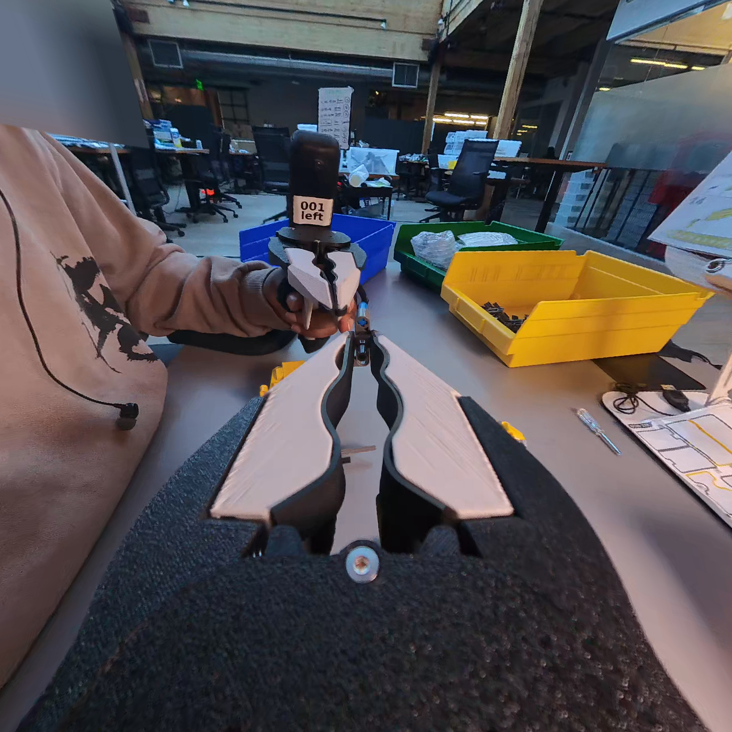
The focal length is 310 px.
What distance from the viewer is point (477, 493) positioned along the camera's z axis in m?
0.067

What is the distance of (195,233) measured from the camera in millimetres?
3645

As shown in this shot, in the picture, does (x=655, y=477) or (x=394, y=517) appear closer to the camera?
(x=394, y=517)

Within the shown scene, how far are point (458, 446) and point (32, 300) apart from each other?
299 mm

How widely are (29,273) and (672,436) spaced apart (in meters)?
0.574

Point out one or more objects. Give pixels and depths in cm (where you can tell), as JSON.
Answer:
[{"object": "blue bin", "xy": [372, 245]}, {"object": "green bin", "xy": [420, 253], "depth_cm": 64.8}, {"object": "yellow bin", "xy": [563, 332], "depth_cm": 39.1}, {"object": "instruction sheet", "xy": [689, 447], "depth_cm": 30.0}, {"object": "blue pin", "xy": [361, 310], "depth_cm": 14.9}, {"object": "screwdriver", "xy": [598, 432], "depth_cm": 31.9}]

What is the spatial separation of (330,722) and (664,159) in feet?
18.912

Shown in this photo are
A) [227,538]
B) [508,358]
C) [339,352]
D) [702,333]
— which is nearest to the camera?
[227,538]

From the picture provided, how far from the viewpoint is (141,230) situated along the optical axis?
1.237ft

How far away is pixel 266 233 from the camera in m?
0.614

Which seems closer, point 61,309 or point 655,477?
point 61,309

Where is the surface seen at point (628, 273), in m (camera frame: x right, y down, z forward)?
(0.435, -0.153, 0.509)

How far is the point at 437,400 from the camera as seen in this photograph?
9.4 centimetres

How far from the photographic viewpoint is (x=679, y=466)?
285 mm

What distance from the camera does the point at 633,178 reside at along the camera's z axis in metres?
4.235

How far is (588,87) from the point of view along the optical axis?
4845mm

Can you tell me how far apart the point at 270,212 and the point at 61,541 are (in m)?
5.211

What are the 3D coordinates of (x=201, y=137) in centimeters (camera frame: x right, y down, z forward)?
(-221.8, -308.8, 415.0)
